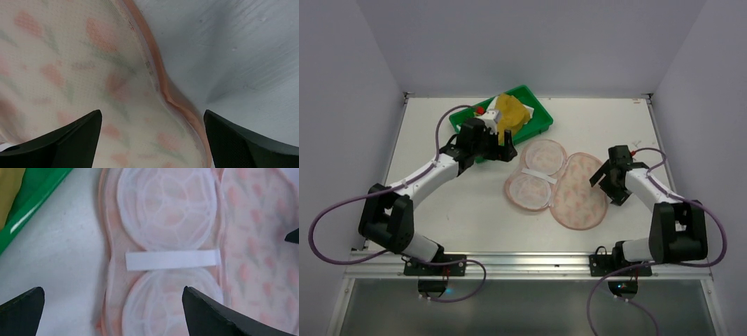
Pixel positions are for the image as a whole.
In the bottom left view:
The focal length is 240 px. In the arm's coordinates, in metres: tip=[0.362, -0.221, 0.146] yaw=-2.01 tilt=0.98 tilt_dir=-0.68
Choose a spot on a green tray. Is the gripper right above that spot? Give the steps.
Green tray: at (59, 170)
Where the gripper would land: (82, 282)
Error right in the picture ~ -0.034 m
Error up in the picture ~ 0.102 m
Picture right, in the arm's axes = (cos(yaw), sin(yaw)) = (cos(-2.01), sin(-2.01)) = (-0.425, -0.905)
Picture up, in the arm's axes = (-sin(yaw), cos(yaw)) = (0.905, -0.425)
Move = error right * picture right + error up * picture up = -0.034 * (-0.425, -0.905) + 0.102 * (0.905, -0.425) = (0.107, -0.013) m
Goal = tip + move = (0.362, -0.221) + (0.107, -0.013) = (0.469, -0.234) m
Distance to move = sqrt(0.107**2 + (-0.013)**2) = 0.108 m
Lined up (within 0.02 m)? 0.108 >= 0.02, so no
